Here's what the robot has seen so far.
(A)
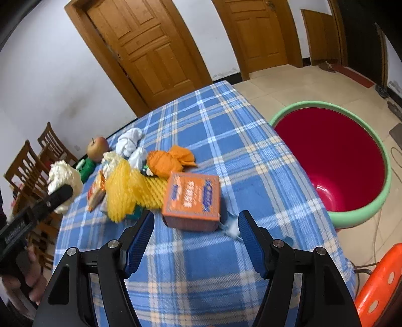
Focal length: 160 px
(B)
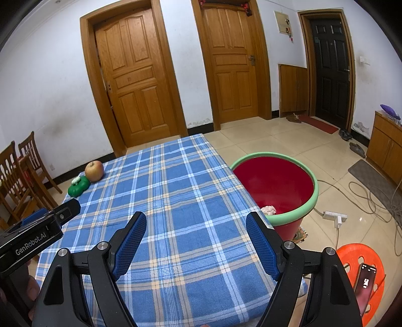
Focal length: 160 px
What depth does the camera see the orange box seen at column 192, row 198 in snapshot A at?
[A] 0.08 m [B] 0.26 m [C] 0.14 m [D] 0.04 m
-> C
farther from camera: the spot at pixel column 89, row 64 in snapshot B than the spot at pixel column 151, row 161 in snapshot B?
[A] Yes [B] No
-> A
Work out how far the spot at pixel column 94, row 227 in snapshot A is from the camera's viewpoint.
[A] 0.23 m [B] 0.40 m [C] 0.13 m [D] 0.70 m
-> A
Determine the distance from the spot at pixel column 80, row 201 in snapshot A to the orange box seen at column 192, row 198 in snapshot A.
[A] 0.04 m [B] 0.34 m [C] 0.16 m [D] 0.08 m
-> B
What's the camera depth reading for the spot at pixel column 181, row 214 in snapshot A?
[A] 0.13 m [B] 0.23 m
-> A
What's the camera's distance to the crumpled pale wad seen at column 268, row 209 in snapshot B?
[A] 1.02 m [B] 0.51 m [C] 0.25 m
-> B
